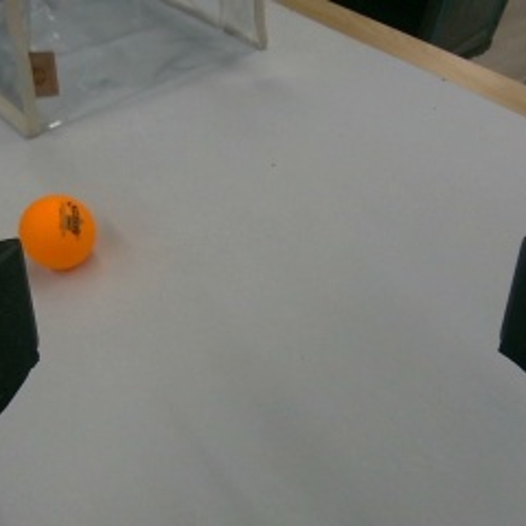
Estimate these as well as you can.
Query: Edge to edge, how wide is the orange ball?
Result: I'd put it at 1.5 inches.
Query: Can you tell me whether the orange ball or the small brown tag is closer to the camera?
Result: The orange ball sits closer.
